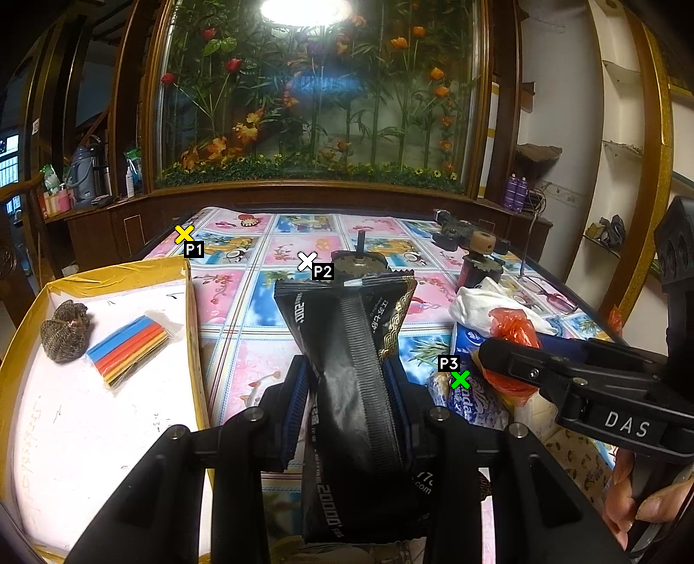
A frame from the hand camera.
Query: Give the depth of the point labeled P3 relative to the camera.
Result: 18.4 cm
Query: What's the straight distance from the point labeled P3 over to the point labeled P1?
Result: 50.5 cm
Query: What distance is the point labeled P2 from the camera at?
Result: 40.8 cm
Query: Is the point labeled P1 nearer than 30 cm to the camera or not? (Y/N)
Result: N
